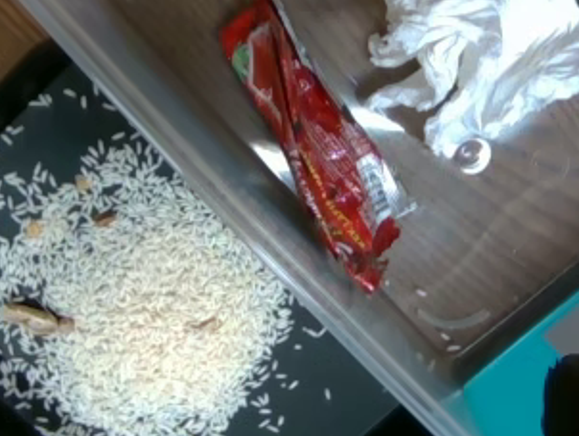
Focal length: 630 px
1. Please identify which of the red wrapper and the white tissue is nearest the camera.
the white tissue
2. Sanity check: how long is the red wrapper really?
13.2 cm
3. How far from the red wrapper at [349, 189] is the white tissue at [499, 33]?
9.4 cm
